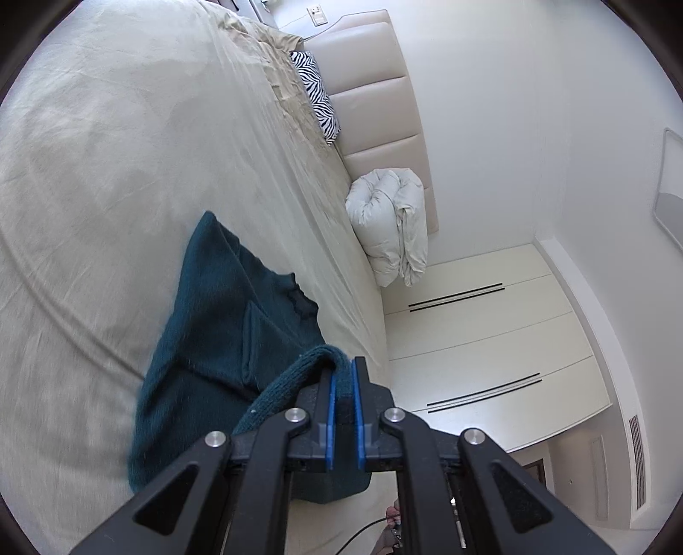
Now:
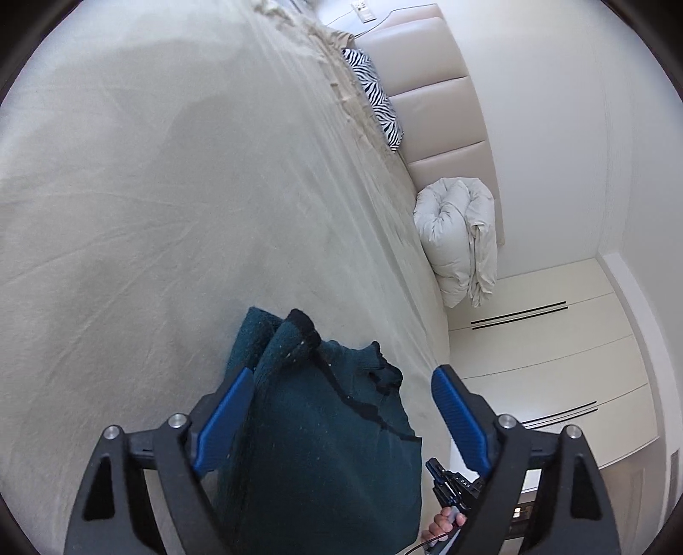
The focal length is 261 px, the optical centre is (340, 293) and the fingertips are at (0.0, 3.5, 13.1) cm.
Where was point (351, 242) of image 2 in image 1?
[274, 204]
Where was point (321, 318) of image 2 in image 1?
[247, 241]
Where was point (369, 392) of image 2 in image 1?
[288, 310]
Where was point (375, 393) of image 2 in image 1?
[293, 313]
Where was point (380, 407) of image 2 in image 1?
[298, 327]
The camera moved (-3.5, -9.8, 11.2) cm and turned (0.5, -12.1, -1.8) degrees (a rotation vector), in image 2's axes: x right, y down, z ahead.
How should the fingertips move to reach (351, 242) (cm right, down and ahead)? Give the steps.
Same point in image 1: (274, 204)
Lens distortion: too large to triangulate
Estimated depth ≈ 36.9 cm
Right of the camera = (x - centre x) × depth / focal length = (351 - 340) × 36.9 / 261 = 1.6 cm
Down from the camera = (y - centre y) × depth / focal length = (242 - 293) × 36.9 / 261 = -7.2 cm
From the fingertips = (right, down, depth) - fingertips = (1.6, -7.2, 36.9) - (0.0, 3.5, 13.1) = (1.6, -10.7, 23.8) cm
Between the fingers? no
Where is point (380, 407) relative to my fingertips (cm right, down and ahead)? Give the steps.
Same point in image 1: (298, 327)
Lens distortion: too large to triangulate
Estimated depth ≈ 31.9 cm
Right of the camera ≈ 5.3 cm
Down from the camera ≈ 15.1 cm
From the fingertips = (right, down, depth) - fingertips = (5.3, 15.1, 31.9) - (0.0, 3.5, 13.1) = (5.3, 11.6, 18.8) cm
Between the fingers? no
